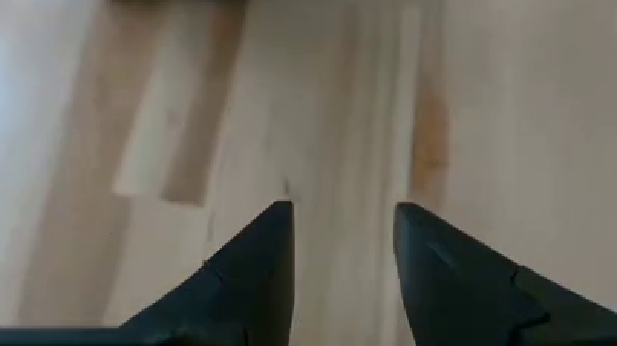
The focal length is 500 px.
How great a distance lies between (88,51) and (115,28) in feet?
0.061

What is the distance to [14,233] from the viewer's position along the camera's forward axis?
0.724 feet

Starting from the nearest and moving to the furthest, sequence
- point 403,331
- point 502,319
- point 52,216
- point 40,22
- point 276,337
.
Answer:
point 502,319, point 276,337, point 403,331, point 52,216, point 40,22

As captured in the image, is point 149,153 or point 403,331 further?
point 149,153

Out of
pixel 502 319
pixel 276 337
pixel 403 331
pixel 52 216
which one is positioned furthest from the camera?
pixel 52 216

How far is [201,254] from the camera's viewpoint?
0.206 m

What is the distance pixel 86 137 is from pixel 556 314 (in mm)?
222

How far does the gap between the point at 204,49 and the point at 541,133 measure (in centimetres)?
15.9

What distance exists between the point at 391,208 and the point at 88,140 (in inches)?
5.66

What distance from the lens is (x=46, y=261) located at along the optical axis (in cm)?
21.4

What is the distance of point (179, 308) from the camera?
0.063m

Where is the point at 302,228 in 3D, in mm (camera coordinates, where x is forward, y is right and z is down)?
(204, -3, 22)

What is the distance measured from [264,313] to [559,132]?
0.174 m

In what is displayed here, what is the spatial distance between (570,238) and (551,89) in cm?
6.4

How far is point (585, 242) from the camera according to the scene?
0.612 ft

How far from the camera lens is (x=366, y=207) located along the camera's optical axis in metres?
0.203

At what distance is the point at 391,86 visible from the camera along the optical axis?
8.68 inches

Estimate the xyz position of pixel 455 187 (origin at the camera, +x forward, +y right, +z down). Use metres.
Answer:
(0.201, 0.059, 0.006)

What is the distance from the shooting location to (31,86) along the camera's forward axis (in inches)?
9.78

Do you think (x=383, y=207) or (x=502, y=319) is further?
(x=383, y=207)

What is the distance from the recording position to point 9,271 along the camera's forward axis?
21.4cm

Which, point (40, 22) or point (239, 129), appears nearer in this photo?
point (239, 129)

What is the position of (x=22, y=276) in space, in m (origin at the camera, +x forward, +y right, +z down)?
(0.213, -0.122, 0.044)
